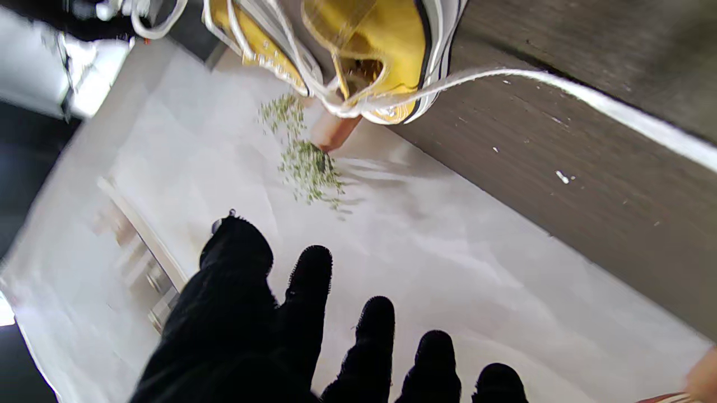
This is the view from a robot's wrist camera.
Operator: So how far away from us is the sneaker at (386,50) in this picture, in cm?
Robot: About 13.0 cm.
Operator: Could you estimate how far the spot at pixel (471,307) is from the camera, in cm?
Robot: Close to 45.8 cm.
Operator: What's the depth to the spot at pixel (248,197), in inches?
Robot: The depth is 25.1 in.
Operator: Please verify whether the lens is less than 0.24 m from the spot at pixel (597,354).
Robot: no
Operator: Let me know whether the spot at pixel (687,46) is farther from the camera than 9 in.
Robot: no
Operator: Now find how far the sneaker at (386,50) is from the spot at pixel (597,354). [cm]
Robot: Estimated: 47.4 cm.
